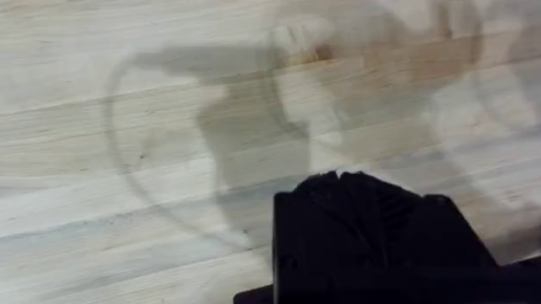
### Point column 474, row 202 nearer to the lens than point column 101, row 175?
No.

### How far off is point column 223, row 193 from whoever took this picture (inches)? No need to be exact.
The depth is 16 inches.

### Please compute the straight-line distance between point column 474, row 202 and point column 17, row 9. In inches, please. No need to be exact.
~25 inches

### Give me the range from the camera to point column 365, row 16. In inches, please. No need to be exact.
Somewhere near 15 inches.

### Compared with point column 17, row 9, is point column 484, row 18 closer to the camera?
No.

